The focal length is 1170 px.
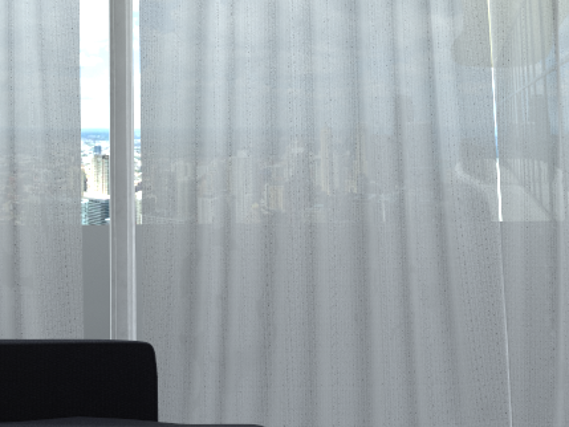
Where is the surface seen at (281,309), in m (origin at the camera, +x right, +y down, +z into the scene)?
(-0.01, 0.29, 3.57)

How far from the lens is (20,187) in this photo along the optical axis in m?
3.49

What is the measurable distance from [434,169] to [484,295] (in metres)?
0.42

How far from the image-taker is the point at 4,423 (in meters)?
2.61

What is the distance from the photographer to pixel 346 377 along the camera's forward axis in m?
3.58

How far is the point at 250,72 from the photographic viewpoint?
3661mm

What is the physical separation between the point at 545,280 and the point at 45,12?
1.75 m

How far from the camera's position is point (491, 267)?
368cm

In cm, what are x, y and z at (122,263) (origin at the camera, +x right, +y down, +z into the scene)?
(-50, 15, 362)

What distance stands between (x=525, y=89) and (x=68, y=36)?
1.46 meters

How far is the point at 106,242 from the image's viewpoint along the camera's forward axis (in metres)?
3.65

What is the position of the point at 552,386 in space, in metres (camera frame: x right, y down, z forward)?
(0.81, 0.52, 3.65)

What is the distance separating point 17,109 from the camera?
351cm

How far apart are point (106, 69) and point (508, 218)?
135 centimetres

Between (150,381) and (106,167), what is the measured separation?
997mm

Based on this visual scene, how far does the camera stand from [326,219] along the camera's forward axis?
3.65 meters

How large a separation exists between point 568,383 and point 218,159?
50.4 inches

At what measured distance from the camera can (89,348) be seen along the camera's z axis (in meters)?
2.87
